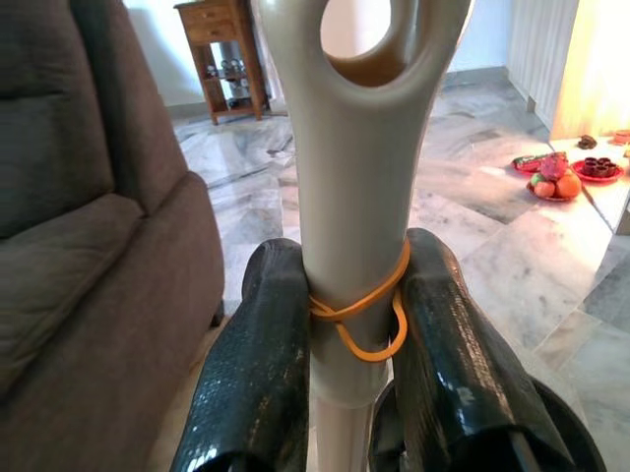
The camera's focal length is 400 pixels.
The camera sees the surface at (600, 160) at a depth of 56 in.
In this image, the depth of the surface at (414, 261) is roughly 3 in.
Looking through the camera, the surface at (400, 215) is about 3 in away.
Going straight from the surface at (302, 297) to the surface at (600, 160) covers 68 in.
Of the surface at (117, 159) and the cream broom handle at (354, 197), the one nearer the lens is the cream broom handle at (354, 197).
